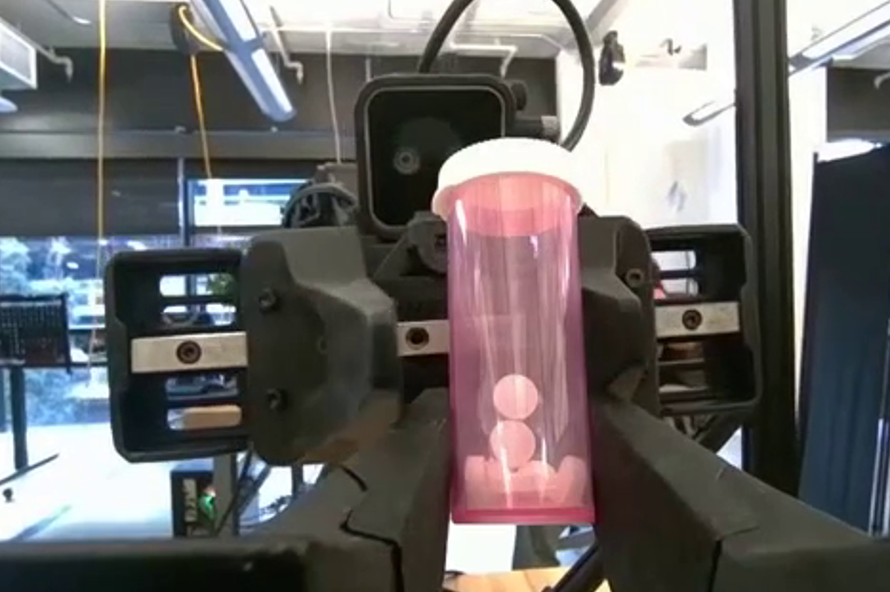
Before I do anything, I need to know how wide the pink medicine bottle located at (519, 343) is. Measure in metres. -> about 0.021 m
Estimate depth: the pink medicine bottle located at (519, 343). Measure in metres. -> about 0.095 m
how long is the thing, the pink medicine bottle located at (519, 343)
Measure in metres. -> about 0.061 m
